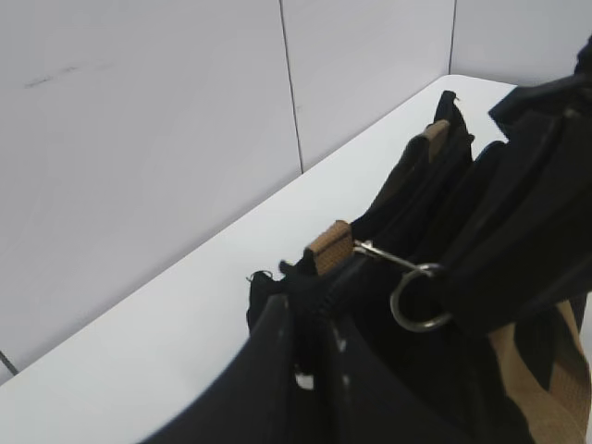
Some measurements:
How far is the point at <252, 353> from where the picture was taken? A rough figure will do. Depth: 0.09m.
Who's closer to the camera, the point at <319, 324> or the point at <132, 101>? It's the point at <319, 324>.
What's nearer the camera in this picture, the point at <325, 78> or the point at <157, 330>? Going with the point at <157, 330>.
distance camera the point at <93, 110>
A rough figure will do. That's 0.40m.
In this picture, how far from the camera is the point at <53, 83>? A rough figure will do. I'd estimate 0.37m.
